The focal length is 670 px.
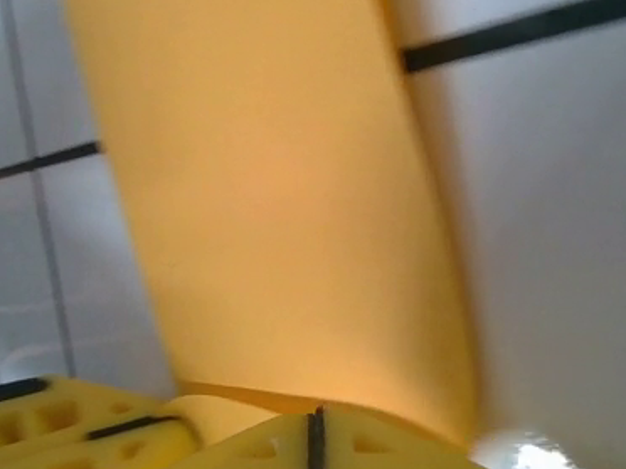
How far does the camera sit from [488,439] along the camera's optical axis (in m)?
0.10

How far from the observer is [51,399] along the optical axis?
16.6 centimetres

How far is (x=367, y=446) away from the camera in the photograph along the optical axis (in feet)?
0.27

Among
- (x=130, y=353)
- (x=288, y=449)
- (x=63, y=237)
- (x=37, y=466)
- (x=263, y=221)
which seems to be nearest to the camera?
(x=288, y=449)

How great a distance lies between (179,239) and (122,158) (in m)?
0.03

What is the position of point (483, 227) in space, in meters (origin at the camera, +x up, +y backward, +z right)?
(0.001, -0.094, 0.024)

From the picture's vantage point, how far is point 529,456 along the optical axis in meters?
0.10

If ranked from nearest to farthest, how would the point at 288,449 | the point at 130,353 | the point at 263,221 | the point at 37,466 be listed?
the point at 288,449, the point at 263,221, the point at 37,466, the point at 130,353

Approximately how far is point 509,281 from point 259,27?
0.197ft

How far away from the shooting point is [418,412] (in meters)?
0.11

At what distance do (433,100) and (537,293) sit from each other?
31 mm

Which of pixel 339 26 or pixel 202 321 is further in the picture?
pixel 202 321

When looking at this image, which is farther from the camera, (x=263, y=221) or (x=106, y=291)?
(x=106, y=291)

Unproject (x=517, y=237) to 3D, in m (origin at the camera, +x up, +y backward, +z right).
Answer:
(0.000, -0.091, 0.028)

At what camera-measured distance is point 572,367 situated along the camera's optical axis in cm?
8.8

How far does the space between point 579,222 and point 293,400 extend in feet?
0.23

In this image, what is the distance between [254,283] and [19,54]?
13.6cm

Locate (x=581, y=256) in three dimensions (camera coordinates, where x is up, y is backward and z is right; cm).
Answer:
(-0.3, -8.4, 3.4)

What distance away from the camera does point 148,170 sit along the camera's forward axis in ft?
0.50

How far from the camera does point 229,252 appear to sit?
0.451 ft

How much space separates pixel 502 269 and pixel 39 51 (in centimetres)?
16.6

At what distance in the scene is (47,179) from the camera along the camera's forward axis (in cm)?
21.5

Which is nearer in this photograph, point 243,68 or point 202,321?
point 243,68
